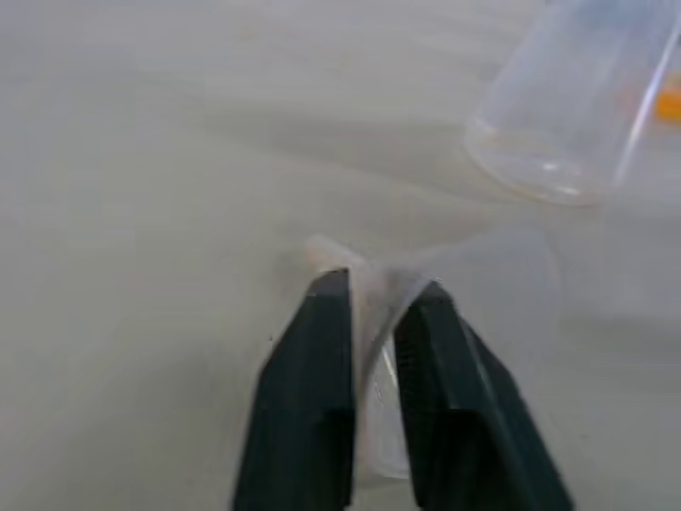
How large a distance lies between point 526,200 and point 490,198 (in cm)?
2.0

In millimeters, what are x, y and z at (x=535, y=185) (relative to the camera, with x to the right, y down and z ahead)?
(97, -35, 208)

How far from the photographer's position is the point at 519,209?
7.38 inches

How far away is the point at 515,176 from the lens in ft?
0.685

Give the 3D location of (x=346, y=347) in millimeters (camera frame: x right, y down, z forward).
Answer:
(1, 15, 67)

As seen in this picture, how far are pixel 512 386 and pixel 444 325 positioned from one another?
0.047 ft

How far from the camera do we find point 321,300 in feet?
0.244

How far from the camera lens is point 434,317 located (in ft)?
0.239

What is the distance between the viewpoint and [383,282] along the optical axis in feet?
0.281

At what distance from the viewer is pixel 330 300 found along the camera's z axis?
74 mm

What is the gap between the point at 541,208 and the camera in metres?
0.191

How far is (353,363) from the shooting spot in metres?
0.065

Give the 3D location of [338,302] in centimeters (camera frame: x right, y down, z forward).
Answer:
(0.0, 0.8, 7.4)

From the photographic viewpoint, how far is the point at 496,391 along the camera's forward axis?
0.064 metres

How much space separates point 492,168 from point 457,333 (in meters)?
0.162
